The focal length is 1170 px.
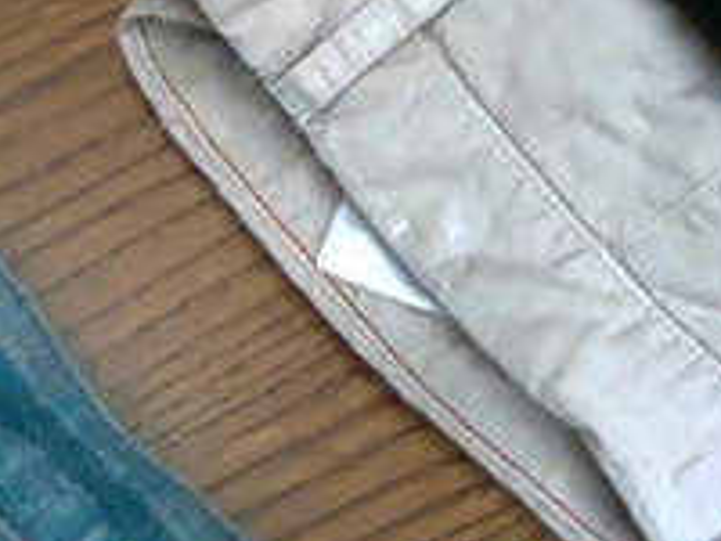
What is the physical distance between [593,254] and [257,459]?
9.4 cm

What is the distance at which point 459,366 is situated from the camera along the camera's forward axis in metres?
0.285

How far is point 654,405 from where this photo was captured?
0.854ft

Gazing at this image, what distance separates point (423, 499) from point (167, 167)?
0.107 m

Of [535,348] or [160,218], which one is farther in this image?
[160,218]

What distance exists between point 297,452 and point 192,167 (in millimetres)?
79

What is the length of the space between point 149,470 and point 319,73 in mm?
104

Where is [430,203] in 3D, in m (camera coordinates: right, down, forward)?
(0.016, -0.016, 0.277)

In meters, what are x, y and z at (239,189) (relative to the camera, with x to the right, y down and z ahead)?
(-0.032, -0.021, 0.298)

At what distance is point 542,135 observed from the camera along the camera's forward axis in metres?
0.275

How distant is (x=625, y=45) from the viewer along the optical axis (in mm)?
271

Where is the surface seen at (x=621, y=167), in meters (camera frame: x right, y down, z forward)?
(0.058, -0.024, 0.275)

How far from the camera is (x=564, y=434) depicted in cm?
28.1

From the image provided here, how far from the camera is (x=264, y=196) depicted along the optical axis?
298mm

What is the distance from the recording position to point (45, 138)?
30.3 centimetres

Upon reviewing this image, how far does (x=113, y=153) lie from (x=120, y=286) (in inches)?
1.46

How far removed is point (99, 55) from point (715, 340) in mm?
172

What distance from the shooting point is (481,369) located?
0.927 ft

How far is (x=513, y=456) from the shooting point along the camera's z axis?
286mm
